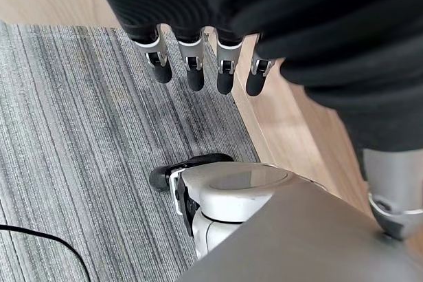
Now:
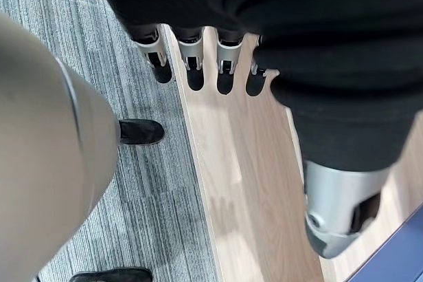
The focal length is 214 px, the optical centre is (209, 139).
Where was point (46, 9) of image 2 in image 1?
[88, 54]
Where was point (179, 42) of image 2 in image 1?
on the gripper
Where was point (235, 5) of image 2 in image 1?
on the gripper
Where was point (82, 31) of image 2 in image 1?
[129, 69]
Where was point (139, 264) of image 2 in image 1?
out of view
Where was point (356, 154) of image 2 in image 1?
on the gripper
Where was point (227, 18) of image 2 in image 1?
on the gripper
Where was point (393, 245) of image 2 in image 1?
out of view
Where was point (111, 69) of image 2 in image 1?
[166, 104]
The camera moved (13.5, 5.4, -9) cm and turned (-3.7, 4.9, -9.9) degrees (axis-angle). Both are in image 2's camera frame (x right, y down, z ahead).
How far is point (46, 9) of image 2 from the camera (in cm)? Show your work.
In image 1: (88, 54)
Lens distortion: small
With the camera's turn undone = (88, 54) rotated by (3.7, -4.9, 9.9) degrees = (78, 9)
Parallax in x = 78 - 46 = 32 px
Pixels from centre = 78 - 209 = -131 px
Depth = (focal length · move right - pixels from centre · move ahead) / parallax = (214 · 13.5 - (-131) · (-9)) / 32 = (2889 - 1179) / 32 = 1710 / 32 = 53.4 cm
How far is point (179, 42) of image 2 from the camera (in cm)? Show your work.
In image 1: it moves with the camera, so can't triangulate
Depth ≈ 14.8 cm
